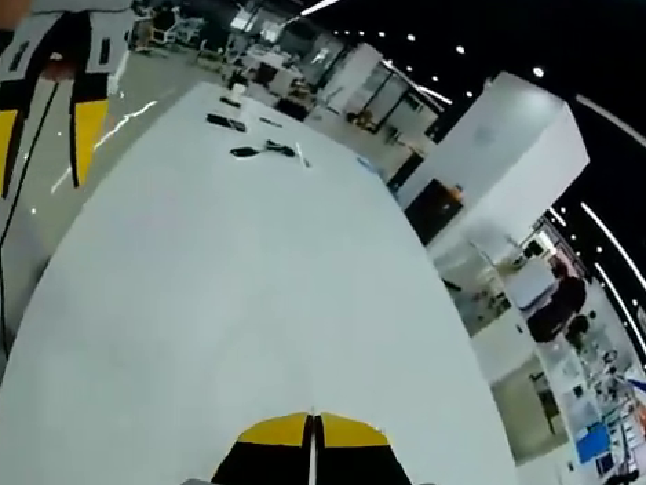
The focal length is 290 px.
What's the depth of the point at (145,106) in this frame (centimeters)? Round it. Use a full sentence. Seen from the camera, the point at (145,106) lies at a depth of 279 cm.
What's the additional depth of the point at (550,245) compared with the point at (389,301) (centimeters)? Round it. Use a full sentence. Along the optical axis, the point at (550,245) lies beyond the point at (389,301) by 420 cm.
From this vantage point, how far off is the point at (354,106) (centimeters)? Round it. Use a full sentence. The camera is separated from the point at (354,106) by 612 cm.
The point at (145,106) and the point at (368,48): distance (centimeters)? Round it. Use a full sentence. Between the point at (145,106) and the point at (368,48), the distance is 480 cm.
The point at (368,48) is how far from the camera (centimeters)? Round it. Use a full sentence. The range from the camera to the point at (368,48) is 534 cm.
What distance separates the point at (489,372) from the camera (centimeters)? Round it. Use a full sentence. The camera's distance to the point at (489,372) comes out to 192 cm.
